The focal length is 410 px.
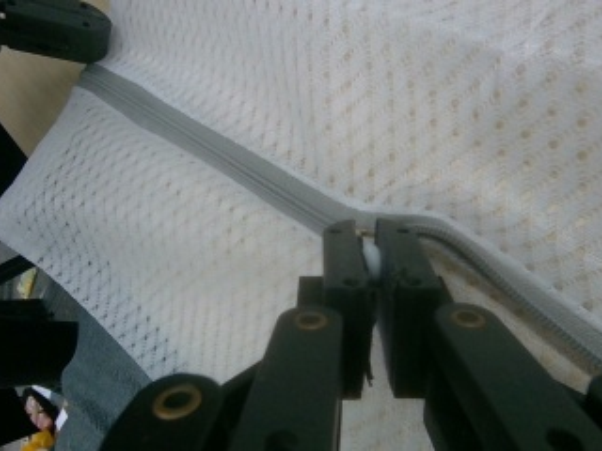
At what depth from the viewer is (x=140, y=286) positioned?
191mm

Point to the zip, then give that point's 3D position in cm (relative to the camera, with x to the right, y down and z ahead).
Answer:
(215, 153), at (-3.6, -3.1, 17.8)

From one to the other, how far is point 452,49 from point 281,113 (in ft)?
0.23

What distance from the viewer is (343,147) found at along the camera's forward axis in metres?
0.15

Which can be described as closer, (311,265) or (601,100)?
(601,100)

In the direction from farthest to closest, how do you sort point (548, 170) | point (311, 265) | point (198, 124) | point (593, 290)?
point (198, 124)
point (311, 265)
point (548, 170)
point (593, 290)

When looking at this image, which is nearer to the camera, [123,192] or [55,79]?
[123,192]

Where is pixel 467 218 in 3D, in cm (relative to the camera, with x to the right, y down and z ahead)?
(4.8, -0.2, 11.4)

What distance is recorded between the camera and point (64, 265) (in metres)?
0.21

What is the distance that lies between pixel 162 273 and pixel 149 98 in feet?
0.27

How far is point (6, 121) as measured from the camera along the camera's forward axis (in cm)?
26.1

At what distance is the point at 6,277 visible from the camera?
1199mm

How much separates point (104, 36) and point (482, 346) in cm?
21.3

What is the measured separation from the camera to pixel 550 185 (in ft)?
0.38

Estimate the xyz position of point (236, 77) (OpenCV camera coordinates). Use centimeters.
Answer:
(-2.8, -6.3, 17.7)

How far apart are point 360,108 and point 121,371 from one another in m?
0.19

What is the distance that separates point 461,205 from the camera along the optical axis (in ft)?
0.39

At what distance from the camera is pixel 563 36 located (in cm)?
11.1
